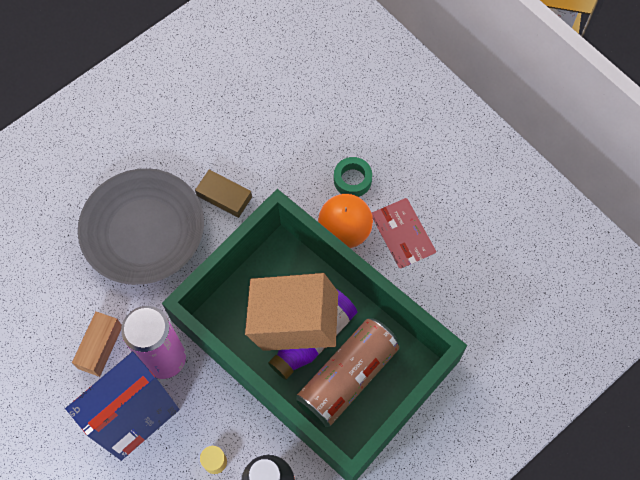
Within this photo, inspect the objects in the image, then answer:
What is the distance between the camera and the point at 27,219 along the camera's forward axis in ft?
3.999

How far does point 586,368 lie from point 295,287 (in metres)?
0.374

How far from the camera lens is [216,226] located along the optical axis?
121.2 cm

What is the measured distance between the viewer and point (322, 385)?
1075 mm

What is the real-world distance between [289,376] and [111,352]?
22.3cm

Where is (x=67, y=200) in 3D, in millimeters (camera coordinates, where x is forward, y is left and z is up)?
(1228, 334, 52)

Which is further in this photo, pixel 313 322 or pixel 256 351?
pixel 256 351

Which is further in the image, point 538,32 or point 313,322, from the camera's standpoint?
point 538,32

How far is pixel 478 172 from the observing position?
1.235m

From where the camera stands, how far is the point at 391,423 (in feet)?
3.404

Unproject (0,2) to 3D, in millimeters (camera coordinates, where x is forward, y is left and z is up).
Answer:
(2228, 767, 570)

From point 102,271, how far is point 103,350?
0.105m

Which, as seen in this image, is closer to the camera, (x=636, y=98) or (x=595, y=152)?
(x=636, y=98)

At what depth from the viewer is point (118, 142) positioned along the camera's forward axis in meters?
1.260

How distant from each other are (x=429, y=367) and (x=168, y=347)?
1.047 feet

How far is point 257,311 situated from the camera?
1.067 metres

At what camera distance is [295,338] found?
3.488ft
